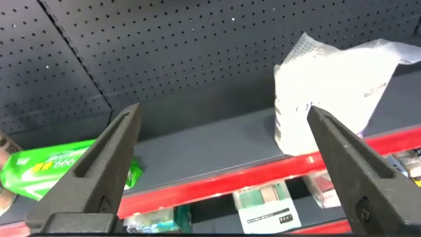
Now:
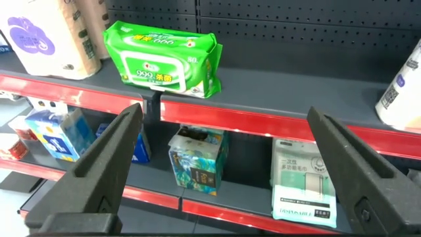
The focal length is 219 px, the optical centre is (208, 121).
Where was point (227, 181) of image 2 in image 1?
[198, 222]
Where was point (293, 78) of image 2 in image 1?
[204, 130]
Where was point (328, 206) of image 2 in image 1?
[288, 209]
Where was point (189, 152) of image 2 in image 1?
[146, 222]
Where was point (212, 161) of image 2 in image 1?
[170, 222]
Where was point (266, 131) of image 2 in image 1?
[193, 197]
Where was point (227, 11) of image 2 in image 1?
[128, 82]
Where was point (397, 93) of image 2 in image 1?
[280, 128]
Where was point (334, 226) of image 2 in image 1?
[299, 225]
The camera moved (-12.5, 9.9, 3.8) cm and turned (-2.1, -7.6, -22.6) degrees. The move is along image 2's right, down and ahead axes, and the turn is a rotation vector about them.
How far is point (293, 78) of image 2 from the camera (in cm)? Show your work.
Same point in image 1: (204, 130)
Lens distortion: small
Without the rotation = (204, 130) rotated by (2.1, 7.6, 22.6) degrees = (231, 126)
Shift in x = 231 − 293 = -62 px
Pixels from centre = 231 − 208 = 23 px
Depth = (focal length × move right − pixels from centre × move ahead) / shift = (219 × (-12.5) − 23 × 3.8) / (-62) = (-2737.5 − 87.4) / (-62) = -2824.9 / (-62) = 45.6 cm
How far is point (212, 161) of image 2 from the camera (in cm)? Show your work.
Same point in image 1: (170, 222)
Lens distortion: small
Without the rotation = (170, 222) rotated by (2.1, 7.6, 22.6) degrees = (166, 194)
Shift in x = 166 − 212 = -46 px
Pixels from centre = 166 − 208 = -42 px
Depth = (focal length × move right − pixels from centre × move ahead) / shift = (219 × (-12.5) − (-42) × 3.8) / (-46) = (-2737.5 − (-159.6)) / (-46) = -2577.9 / (-46) = 56.0 cm
